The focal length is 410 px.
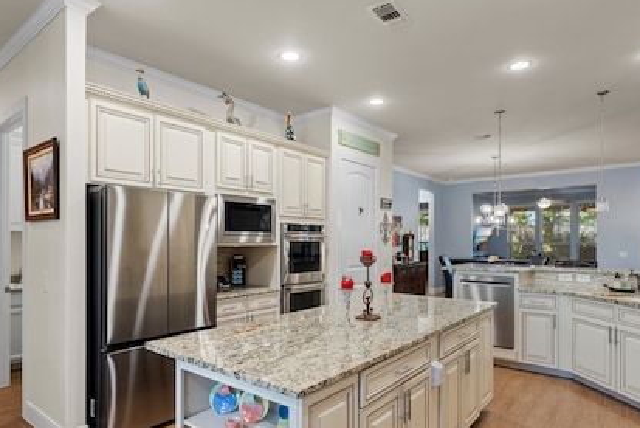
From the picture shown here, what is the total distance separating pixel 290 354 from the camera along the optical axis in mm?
1694

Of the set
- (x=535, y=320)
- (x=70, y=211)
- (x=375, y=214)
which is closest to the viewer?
(x=70, y=211)

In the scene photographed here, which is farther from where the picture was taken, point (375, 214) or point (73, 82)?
point (375, 214)

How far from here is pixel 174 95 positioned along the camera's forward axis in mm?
3834

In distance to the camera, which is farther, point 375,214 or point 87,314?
point 375,214

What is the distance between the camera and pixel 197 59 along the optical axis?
345 cm

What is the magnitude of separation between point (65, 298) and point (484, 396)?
2.96 m

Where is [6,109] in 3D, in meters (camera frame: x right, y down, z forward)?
(-2.54, -0.83, 3.27)

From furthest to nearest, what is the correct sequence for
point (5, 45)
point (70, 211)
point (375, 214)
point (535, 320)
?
point (375, 214), point (535, 320), point (5, 45), point (70, 211)

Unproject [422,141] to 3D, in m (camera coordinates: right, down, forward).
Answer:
(1.54, -1.07, 6.32)

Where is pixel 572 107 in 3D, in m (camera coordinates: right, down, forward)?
(2.80, -1.16, 4.70)

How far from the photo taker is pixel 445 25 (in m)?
2.95

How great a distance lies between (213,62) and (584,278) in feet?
13.9

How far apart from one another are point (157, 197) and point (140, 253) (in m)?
0.41

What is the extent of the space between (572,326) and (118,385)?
3.94m

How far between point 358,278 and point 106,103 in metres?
3.36

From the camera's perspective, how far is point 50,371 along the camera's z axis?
8.58 feet

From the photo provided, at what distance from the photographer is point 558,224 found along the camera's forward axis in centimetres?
949

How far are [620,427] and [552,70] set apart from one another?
2.89m

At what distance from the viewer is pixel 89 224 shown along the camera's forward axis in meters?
2.65

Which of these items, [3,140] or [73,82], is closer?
[73,82]

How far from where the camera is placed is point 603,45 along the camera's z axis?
3226 millimetres

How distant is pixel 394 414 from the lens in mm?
1804
